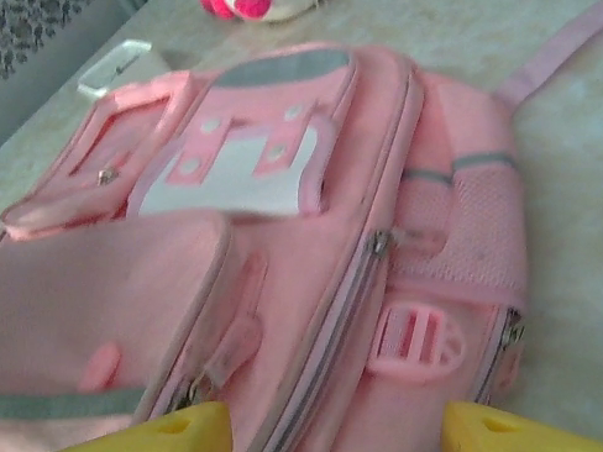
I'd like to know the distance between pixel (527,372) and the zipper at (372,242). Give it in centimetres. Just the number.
10.3
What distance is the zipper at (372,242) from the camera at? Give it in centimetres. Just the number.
21.4
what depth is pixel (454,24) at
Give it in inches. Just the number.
16.9
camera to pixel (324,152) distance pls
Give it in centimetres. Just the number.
24.9
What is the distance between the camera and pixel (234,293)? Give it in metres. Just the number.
0.195
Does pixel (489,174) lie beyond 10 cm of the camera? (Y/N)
Y
